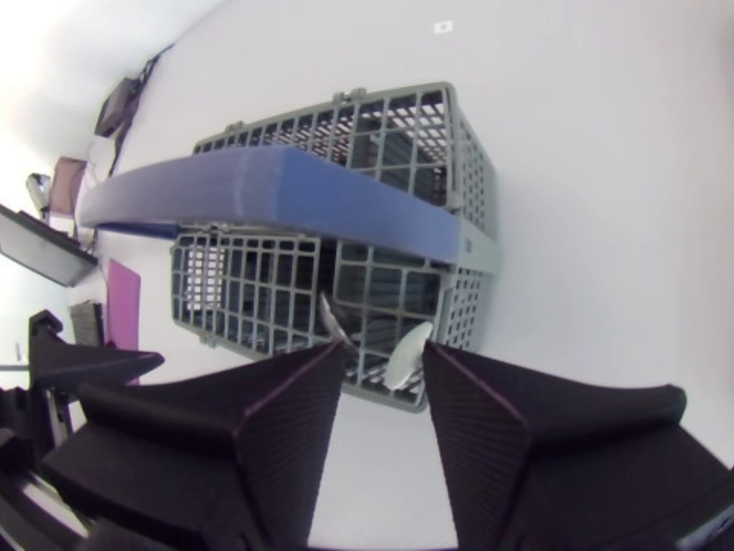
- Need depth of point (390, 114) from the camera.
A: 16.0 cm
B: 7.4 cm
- A
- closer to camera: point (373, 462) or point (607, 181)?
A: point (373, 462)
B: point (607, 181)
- B
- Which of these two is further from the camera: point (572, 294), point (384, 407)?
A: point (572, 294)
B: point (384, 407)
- B
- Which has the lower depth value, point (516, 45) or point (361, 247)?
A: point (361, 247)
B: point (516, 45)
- A
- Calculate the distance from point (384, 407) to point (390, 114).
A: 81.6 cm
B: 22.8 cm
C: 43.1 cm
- B
